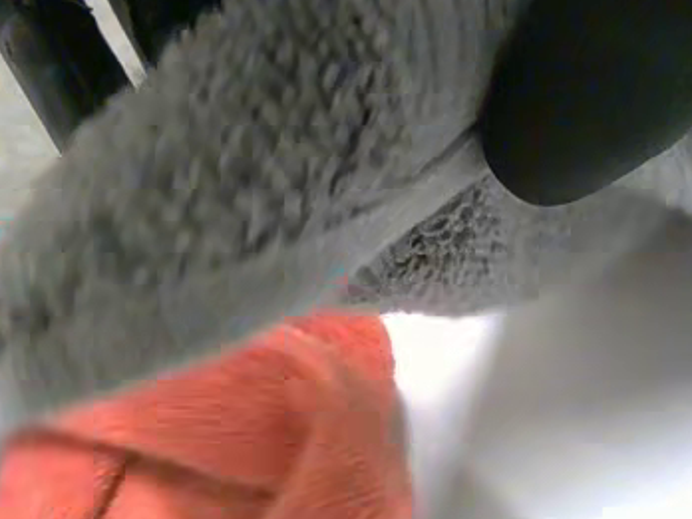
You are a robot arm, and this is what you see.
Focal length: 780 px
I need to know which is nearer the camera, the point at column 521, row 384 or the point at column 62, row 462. point at column 62, row 462
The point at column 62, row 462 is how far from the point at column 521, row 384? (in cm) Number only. 14.8
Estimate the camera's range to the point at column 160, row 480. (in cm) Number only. 20.3
